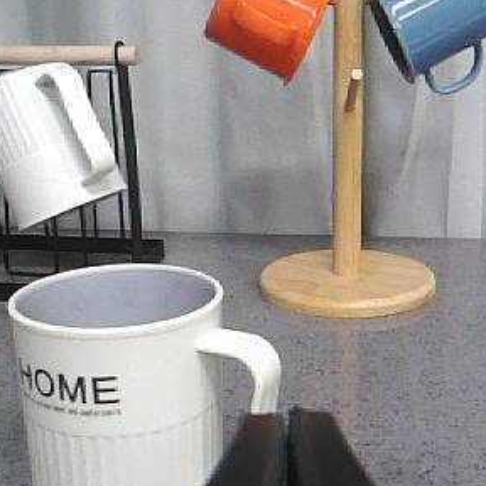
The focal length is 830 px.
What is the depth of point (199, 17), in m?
0.76
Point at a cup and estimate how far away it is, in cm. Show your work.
Position in the image: (122, 402)
Edge pixels: (25, 426), (279, 389)
Apparent size = √((279 - 25)² + (426 - 389)²) = 257 px
Physical size ≈ 9.7 cm
Depth = focal length × physical size / apparent size = 830 × 9.7 / 257 = 31.3 cm
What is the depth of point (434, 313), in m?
0.58
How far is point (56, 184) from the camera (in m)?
0.57
